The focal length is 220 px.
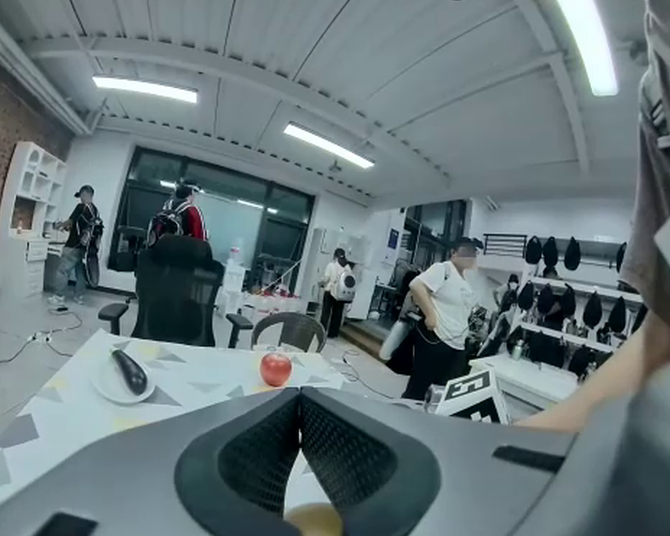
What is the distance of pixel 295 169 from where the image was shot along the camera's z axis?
3897 mm

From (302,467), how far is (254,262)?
3.961 m

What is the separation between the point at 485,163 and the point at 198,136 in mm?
4351

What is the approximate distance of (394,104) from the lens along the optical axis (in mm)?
2045

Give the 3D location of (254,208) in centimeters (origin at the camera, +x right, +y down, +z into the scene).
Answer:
(-149.3, -115.0, 389.9)

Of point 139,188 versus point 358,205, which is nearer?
point 139,188

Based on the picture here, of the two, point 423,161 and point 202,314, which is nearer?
point 202,314

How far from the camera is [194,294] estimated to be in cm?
107.6

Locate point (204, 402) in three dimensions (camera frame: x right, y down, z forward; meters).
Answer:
(-0.245, 0.261, 0.327)

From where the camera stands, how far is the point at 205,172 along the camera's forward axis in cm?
337.8

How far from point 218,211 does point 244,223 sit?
1.727 feet

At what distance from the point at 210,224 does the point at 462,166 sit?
4.162 m

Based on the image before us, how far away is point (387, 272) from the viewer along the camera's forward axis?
17.556 feet

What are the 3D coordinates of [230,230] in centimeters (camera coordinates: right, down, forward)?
(-190.2, -71.9, 369.2)

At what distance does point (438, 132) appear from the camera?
2.321m

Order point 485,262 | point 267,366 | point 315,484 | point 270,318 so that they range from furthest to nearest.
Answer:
point 485,262 → point 270,318 → point 267,366 → point 315,484

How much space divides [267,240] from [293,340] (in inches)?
111.81

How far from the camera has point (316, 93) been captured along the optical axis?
6.502ft

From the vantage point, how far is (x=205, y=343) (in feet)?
3.570

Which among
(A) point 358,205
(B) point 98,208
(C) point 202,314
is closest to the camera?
(C) point 202,314

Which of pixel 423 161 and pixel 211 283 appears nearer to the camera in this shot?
pixel 211 283

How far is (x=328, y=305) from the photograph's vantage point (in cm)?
360.1

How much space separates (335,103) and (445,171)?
6.380 feet
